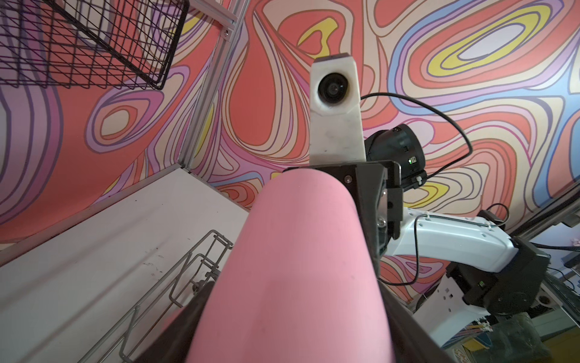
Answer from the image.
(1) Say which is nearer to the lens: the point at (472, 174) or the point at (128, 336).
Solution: the point at (128, 336)
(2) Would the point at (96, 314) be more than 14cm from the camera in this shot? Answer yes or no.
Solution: yes
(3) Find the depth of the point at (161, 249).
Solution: 46.0cm
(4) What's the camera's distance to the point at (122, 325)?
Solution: 33.9cm
